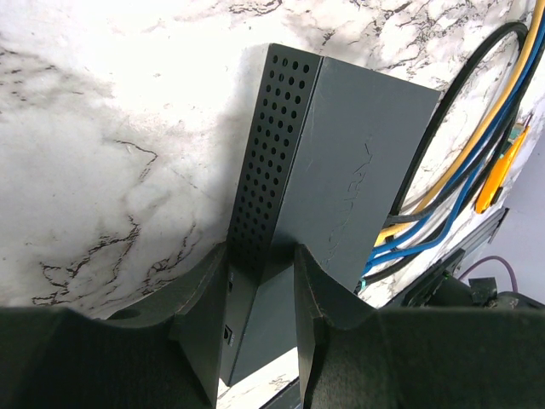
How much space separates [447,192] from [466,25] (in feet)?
0.468

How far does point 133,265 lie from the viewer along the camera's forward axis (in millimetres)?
124

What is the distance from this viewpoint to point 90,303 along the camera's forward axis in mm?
119

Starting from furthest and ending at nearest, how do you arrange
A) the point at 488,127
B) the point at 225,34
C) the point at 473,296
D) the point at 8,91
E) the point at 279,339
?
the point at 473,296 → the point at 488,127 → the point at 279,339 → the point at 225,34 → the point at 8,91

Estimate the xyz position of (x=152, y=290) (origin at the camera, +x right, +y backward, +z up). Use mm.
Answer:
(-50, -136, -34)

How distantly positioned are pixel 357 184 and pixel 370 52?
63 millimetres

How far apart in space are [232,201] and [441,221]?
12.72 inches

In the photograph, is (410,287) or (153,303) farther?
(410,287)

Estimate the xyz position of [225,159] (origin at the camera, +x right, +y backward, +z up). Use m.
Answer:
(-0.019, -0.129, 0.019)

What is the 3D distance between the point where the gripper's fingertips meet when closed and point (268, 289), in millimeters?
17

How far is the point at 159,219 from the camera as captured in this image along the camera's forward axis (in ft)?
0.399

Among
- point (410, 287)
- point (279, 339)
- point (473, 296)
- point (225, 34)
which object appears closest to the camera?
point (225, 34)

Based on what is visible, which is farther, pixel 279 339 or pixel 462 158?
pixel 462 158

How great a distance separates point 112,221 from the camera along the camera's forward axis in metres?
0.109

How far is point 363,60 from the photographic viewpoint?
0.156 metres

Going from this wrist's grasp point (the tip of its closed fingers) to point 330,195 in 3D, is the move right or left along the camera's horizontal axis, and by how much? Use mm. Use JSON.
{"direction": "right", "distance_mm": 31}

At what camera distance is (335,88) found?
0.114m

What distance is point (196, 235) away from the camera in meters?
0.138

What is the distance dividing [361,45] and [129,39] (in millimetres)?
104

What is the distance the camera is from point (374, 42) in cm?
15.5

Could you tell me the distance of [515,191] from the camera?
65.5 cm

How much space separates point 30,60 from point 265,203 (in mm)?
82

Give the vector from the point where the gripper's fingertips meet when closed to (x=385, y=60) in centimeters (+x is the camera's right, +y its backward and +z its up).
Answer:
(6.2, -1.9, 9.4)

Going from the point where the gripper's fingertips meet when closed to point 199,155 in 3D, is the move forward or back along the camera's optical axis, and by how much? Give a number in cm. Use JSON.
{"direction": "back", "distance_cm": 2.9}

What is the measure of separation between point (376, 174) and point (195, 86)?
0.100m

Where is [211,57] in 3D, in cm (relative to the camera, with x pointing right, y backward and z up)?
(-2.0, -10.5, 4.8)

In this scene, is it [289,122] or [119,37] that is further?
[289,122]
